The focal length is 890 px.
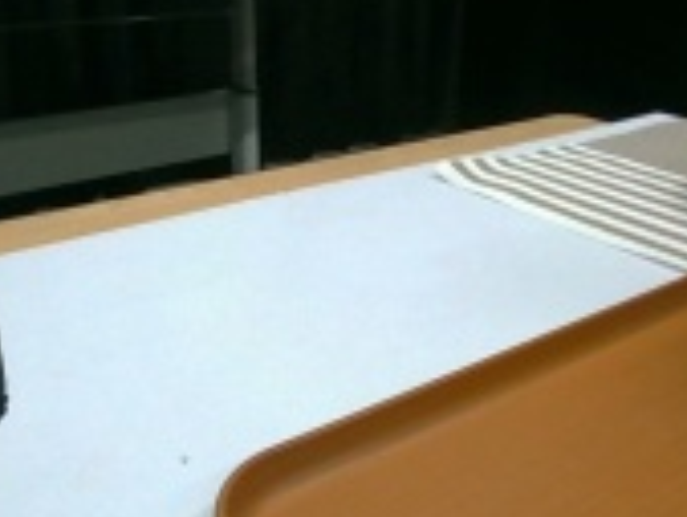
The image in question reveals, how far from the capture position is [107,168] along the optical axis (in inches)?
67.93

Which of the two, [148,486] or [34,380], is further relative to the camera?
[34,380]

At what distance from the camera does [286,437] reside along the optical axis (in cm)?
30.6

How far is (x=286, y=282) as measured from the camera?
1.405 ft

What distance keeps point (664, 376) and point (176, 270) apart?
233mm

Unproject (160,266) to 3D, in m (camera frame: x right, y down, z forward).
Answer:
(-0.091, 0.004, 0.443)

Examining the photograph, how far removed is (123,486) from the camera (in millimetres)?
279

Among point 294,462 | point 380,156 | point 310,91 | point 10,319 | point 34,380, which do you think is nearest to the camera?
point 294,462

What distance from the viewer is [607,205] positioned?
54.4 centimetres

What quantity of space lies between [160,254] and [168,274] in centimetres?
2.9

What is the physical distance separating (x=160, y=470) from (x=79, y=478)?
0.083 ft

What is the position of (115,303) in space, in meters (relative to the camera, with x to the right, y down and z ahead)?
(-0.103, 0.020, 0.402)

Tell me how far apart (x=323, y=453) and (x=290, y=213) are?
0.254 m

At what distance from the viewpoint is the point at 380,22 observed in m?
1.867

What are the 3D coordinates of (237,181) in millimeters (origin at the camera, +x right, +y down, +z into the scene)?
(-70, -51, 590)

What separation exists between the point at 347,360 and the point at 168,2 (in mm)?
1574

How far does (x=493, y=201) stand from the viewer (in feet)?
1.802

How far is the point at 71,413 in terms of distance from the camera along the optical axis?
0.318m

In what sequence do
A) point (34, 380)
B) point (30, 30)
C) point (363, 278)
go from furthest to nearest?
point (30, 30), point (363, 278), point (34, 380)

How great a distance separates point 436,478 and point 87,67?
1634 mm

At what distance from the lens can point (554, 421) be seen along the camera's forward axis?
314mm

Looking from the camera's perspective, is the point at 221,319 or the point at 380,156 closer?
the point at 221,319

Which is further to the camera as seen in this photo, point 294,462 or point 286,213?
point 286,213
